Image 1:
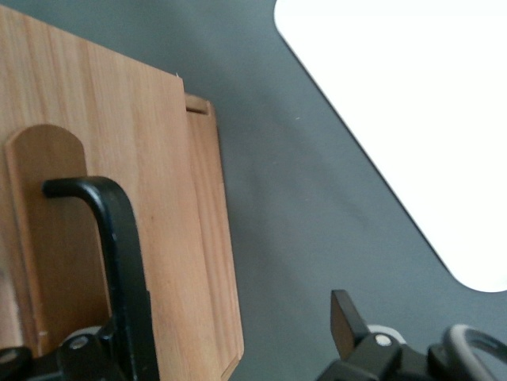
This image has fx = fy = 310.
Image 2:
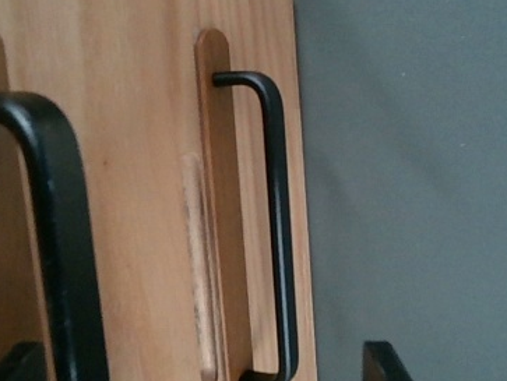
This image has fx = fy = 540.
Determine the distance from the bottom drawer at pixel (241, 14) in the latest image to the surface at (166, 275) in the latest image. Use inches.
6.0in
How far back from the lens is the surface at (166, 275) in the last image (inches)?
9.0in
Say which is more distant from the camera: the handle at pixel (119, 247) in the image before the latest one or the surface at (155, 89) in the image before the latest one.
the surface at (155, 89) in the image before the latest one
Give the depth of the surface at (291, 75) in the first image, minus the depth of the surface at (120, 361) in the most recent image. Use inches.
6.0in
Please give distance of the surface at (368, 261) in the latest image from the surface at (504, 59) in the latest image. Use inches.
6.4in
